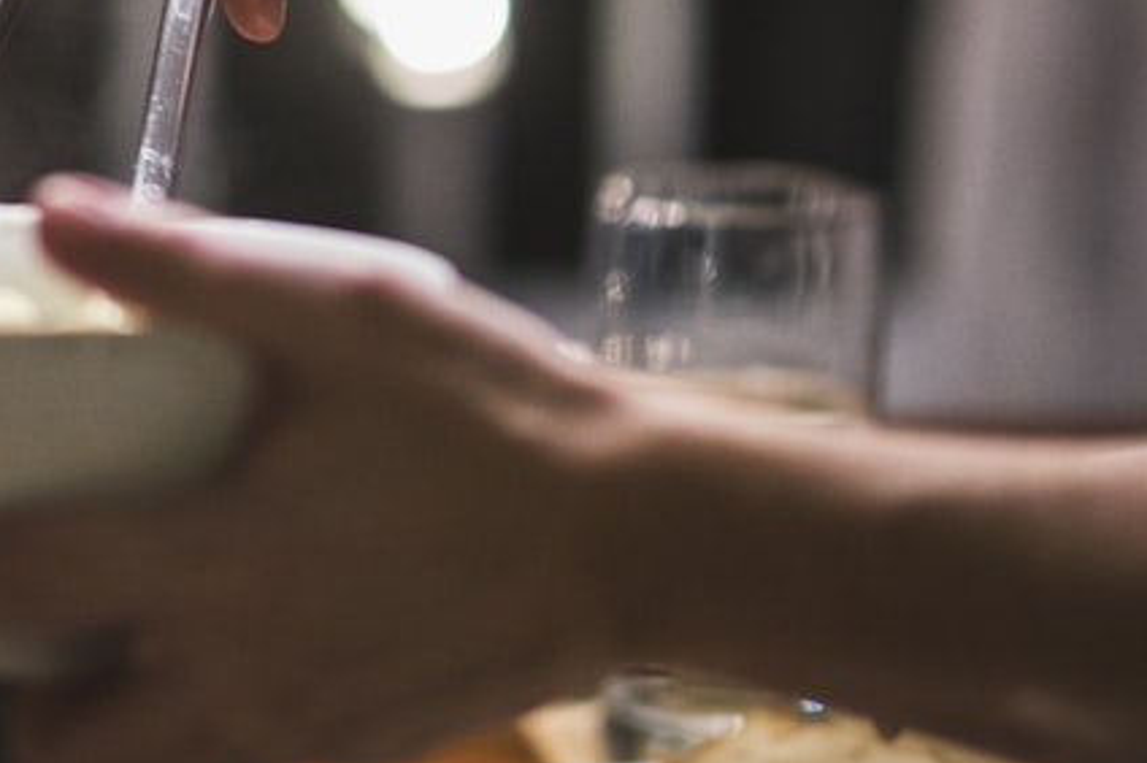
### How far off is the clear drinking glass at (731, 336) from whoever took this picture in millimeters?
Roughly 1403 millimetres.

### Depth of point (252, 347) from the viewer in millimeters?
875 millimetres from the camera.

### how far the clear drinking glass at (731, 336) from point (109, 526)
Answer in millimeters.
Around 554 millimetres, point to point.

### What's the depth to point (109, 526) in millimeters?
Somewhere near 872 millimetres.

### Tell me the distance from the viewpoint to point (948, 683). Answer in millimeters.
Roughly 883 millimetres.

